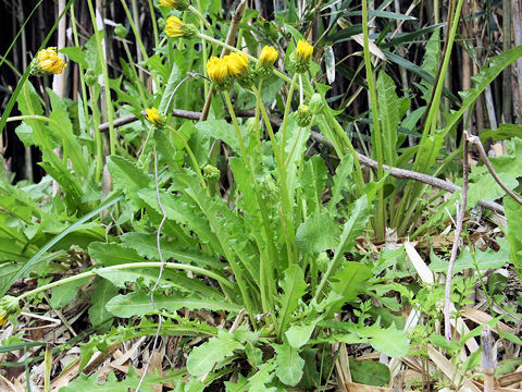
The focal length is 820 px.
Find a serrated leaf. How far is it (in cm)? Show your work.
Location: (162, 303)
Edges: (106, 305), (238, 306)
Size in the image = sqrt((238 - 106)^2 + (306 - 305)^2) = 132 px
Actual size: about 16.8 cm
Distance = focal length * actual size / size in the image = 820 * 16.8 / 132 = 104.4 cm
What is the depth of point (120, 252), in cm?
108.6
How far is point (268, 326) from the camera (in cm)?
101.1
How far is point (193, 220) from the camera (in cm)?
107.9
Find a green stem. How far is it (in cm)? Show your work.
Location: (262, 209)
Edges: (227, 92), (271, 307)
Size in the image = sqrt((271 - 227)^2 + (307 - 92)^2) = 219 px
Actual size: about 27.1 cm
Distance = focal length * actual size / size in the image = 820 * 27.1 / 219 = 101.5 cm
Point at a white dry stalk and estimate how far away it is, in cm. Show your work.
Location: (456, 240)
Edges: (447, 340), (467, 131)
Size in the image = sqrt((467 - 447)^2 + (340 - 131)^2) = 210 px
Actual size: about 22.9 cm
Distance = focal length * actual size / size in the image = 820 * 22.9 / 210 = 89.4 cm
